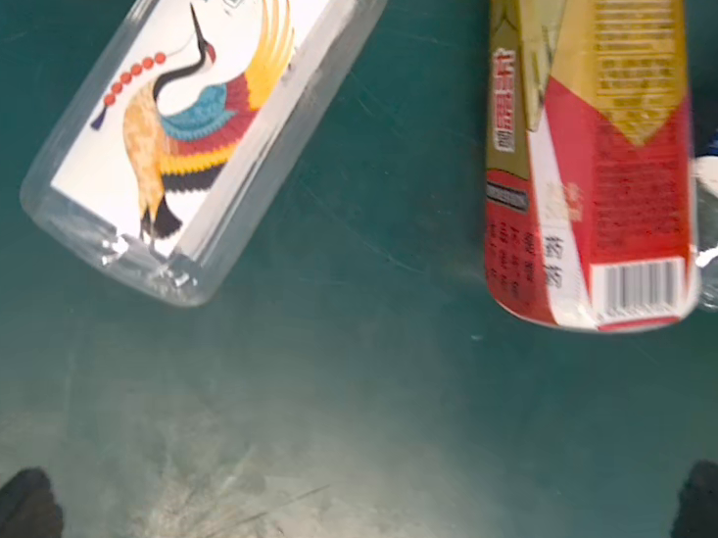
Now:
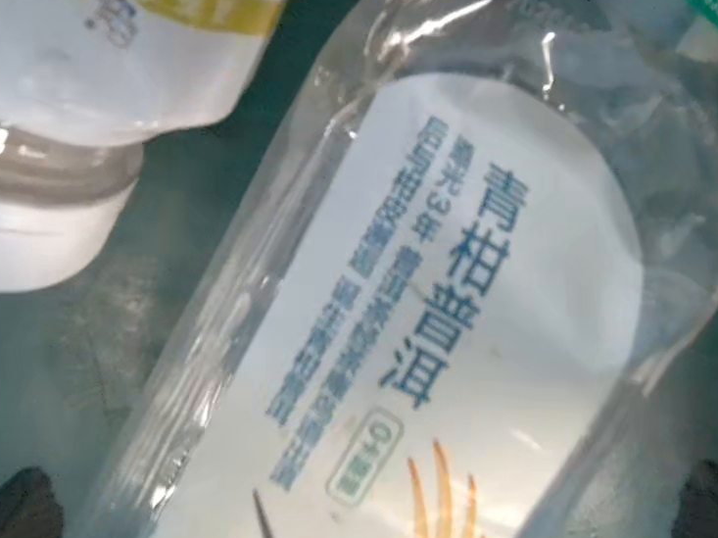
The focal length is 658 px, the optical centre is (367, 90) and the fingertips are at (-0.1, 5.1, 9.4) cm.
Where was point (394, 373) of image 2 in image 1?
out of view
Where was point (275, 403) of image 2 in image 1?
out of view
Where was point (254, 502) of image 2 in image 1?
[190, 8]
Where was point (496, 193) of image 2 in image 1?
out of view
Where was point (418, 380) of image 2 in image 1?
out of view
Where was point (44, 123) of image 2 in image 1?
out of view
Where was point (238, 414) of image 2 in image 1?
out of view
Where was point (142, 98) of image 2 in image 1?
out of view
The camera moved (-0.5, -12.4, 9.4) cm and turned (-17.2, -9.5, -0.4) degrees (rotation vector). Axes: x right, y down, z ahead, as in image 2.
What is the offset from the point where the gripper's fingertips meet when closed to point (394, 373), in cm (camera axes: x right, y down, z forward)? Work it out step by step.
Same point in image 1: out of view, so can't triangulate
Depth ≈ 8.2 cm
Right of the camera ≈ 0.3 cm
Down from the camera ≈ 3.3 cm
From the fingertips = (right, down, depth) - fingertips = (0.3, 3.3, 8.2) - (-0.1, 5.1, 9.4) = (0.4, -1.8, -1.2) cm
Between the fingers? no
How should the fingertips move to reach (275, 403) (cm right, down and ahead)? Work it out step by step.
Same point in image 1: out of view, so can't triangulate
Depth ≈ 8.4 cm
Right of the camera ≈ -1.2 cm
Down from the camera ≈ 3.7 cm
From the fingertips = (right, down, depth) - fingertips = (-1.2, 3.7, 8.4) - (-0.1, 5.1, 9.4) = (-1.1, -1.4, -1.0) cm
Between the fingers? maybe
